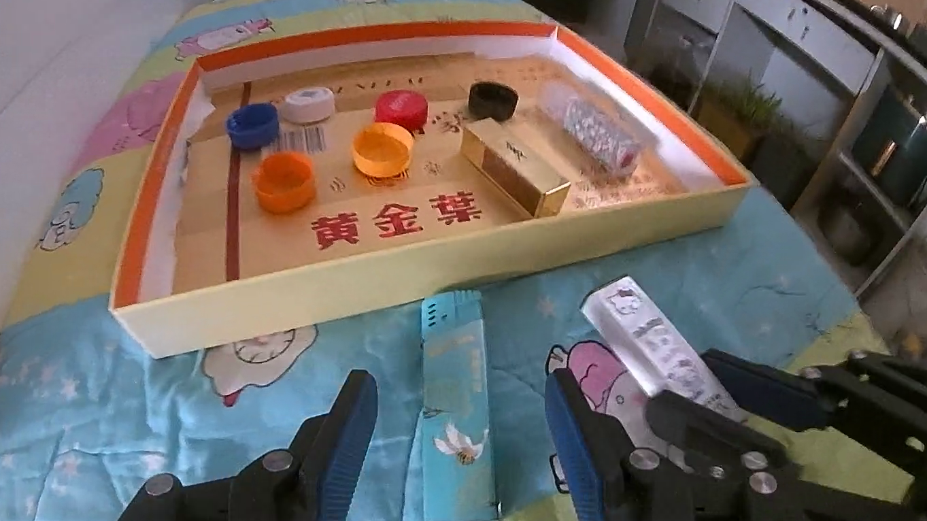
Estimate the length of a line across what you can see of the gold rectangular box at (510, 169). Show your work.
Real size ≈ 2.4 cm
Opposite edges: (496, 185), (529, 148)
Apparent size = √((529 - 496)² + (185 - 148)²) = 50 px
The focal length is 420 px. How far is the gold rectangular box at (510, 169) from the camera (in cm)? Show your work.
Depth = focal length × real size / apparent size = 420 × 2.4 / 50 = 20.2 cm
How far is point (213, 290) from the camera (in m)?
0.11
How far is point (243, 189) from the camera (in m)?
0.18
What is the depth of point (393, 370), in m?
0.14
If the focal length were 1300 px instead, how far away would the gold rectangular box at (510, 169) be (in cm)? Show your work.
Depth = focal length × real size / apparent size = 1300 × 2.4 / 50 = 62.4 cm
